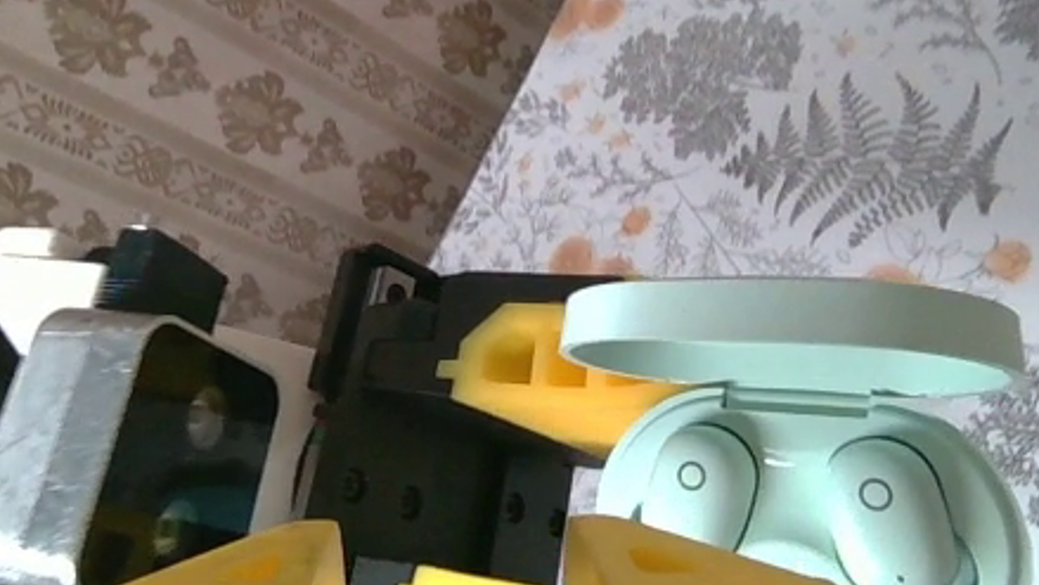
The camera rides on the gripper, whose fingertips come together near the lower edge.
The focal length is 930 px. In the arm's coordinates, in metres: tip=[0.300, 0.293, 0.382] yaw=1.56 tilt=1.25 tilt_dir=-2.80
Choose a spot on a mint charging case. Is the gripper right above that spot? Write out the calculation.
Mint charging case: at (815, 529)
Spot straight below the gripper: below the image
Error right in the image ≈ 0.011 m
Error up in the image ≈ 0.013 m
Image right, in the arm's axes = (cos(yaw), sin(yaw)) = (cos(1.56), sin(1.56)) = (0.011, 1.000)
Image up, in the arm's axes = (-sin(yaw), cos(yaw)) = (-1.000, 0.011)
Move = error right * image right + error up * image up = 0.011 * (0.011, 1.000) + 0.013 * (-1.000, 0.011) = (-0.013, 0.011) m
New position = tip + move = (0.300, 0.293) + (-0.013, 0.011) = (0.287, 0.304) m
Distance to move = sqrt((-0.013)^2 + 0.011^2) = 0.017 m
Lined up (within 0.02 m)? 0.017 < 0.02, so yes
